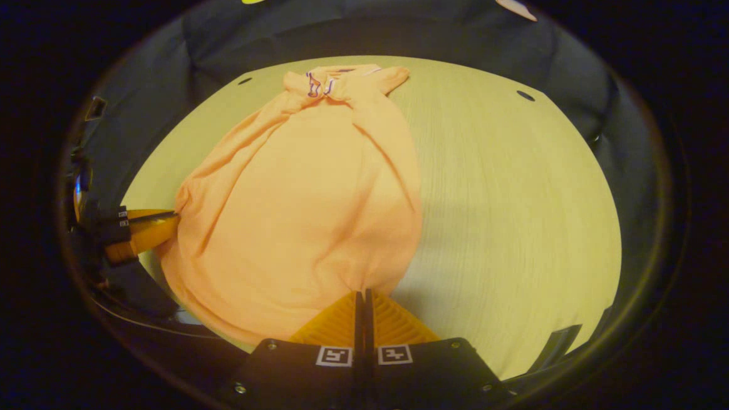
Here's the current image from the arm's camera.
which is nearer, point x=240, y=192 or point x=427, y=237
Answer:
point x=427, y=237
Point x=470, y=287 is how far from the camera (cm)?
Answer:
13.4
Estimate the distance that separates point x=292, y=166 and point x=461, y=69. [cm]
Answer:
54.8
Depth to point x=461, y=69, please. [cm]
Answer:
38.6
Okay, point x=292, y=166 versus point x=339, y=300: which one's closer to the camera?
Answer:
point x=339, y=300
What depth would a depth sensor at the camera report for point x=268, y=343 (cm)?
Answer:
5.9
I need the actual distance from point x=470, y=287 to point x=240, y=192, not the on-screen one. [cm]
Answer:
25.5
